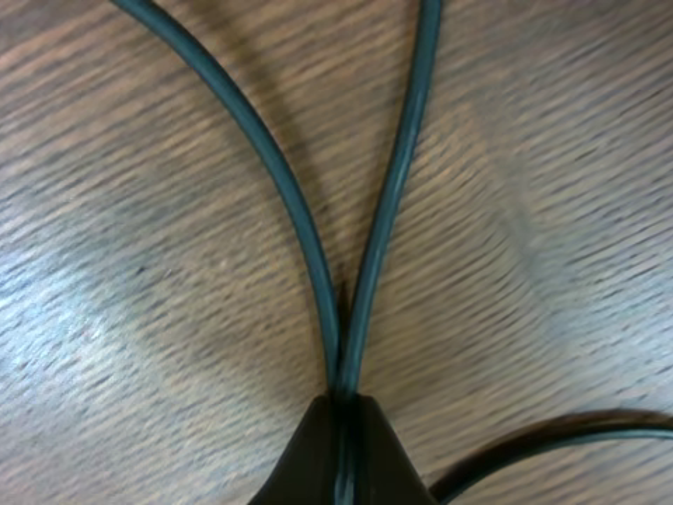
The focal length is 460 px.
[request] Need depth of the point at (171, 373) from the camera. I need it in inches.
[reply] 3.7 in
[request] Need depth of the point at (244, 51) from the camera. I need it in inches.
[reply] 3.3 in
[request] Need depth of the point at (565, 37) from the camera. I need it in inches.
[reply] 3.3 in
